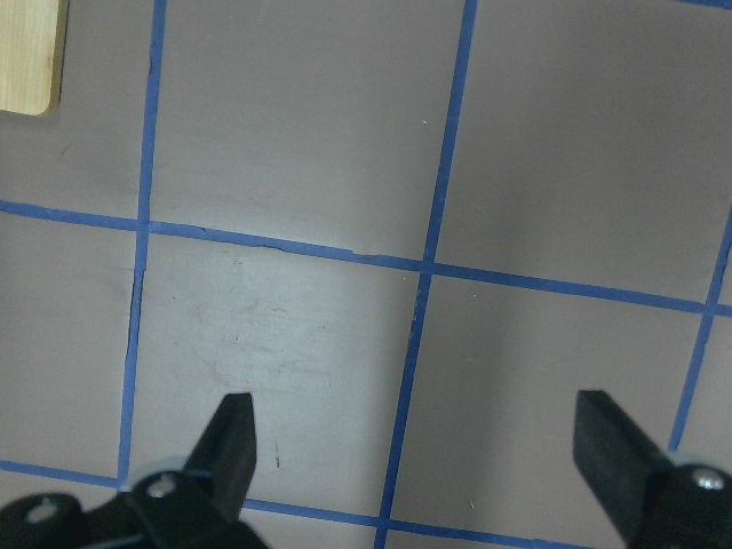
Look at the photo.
### Please find the distance between the taped grid crossing near (384, 523) and the gripper's fingertips. In millimetres, please.
377 mm.

